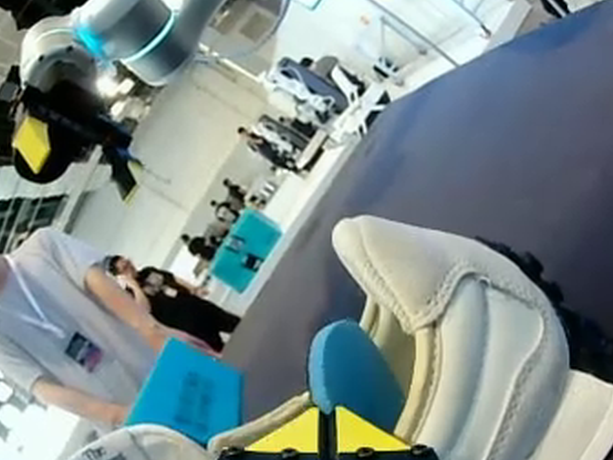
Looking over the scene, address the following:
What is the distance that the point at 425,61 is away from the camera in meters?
3.837

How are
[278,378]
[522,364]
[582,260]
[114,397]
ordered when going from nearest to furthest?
1. [522,364]
2. [582,260]
3. [278,378]
4. [114,397]

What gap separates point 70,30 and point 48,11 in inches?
242.38

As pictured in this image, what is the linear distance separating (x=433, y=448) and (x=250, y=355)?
1.939 feet

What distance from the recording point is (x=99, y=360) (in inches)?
35.84

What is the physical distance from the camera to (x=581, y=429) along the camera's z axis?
0.094 meters

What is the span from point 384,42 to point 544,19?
2.290 metres

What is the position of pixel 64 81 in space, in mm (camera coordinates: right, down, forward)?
(-230, -145, 295)

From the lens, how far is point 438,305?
0.318 ft

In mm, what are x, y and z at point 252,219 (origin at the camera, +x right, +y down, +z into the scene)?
(-205, -39, 1466)

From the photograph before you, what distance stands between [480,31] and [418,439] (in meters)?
3.425

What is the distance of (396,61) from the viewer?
4.359 meters

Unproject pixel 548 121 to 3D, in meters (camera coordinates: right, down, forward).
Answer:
(0.190, -0.091, 0.256)

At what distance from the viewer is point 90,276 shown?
96.4 centimetres

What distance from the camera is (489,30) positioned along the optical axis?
2.543 metres

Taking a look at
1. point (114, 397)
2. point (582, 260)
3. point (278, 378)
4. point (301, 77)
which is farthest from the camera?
point (301, 77)

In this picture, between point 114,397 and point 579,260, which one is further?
point 114,397

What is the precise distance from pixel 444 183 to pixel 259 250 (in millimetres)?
1147

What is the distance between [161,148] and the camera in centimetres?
668.7

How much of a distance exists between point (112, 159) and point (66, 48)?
0.166 m

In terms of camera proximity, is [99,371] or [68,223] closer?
[99,371]

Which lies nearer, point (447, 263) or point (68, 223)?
point (447, 263)

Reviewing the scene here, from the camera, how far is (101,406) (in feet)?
2.662
